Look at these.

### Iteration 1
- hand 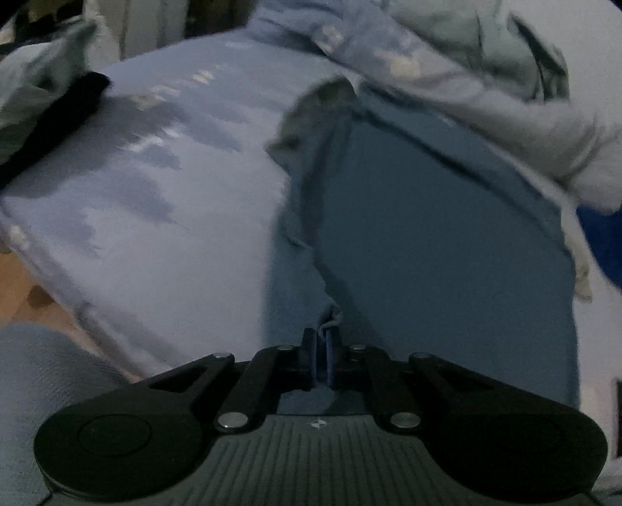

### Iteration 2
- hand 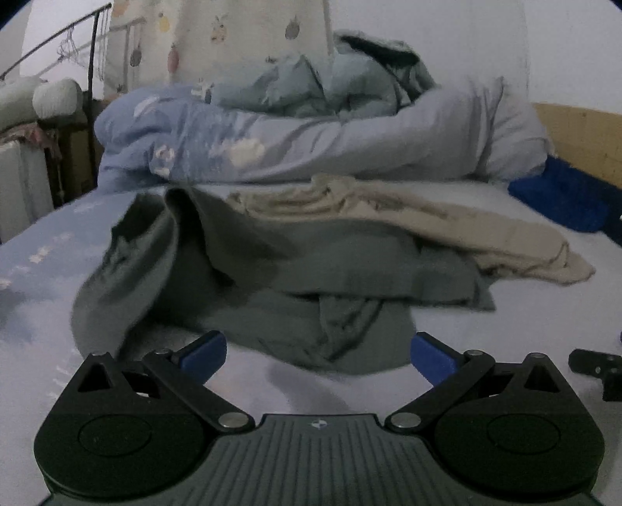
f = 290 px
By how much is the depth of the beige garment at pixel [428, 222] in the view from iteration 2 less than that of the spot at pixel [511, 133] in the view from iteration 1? 26.7 centimetres
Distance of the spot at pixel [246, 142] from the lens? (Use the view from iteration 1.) 30.4 centimetres
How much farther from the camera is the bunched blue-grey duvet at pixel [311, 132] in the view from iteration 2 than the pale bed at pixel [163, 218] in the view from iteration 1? 37.5 centimetres
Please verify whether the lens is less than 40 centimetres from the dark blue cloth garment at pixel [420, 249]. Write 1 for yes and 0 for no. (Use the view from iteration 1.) 1
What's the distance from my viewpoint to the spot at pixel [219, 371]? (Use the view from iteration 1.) 8.0 centimetres
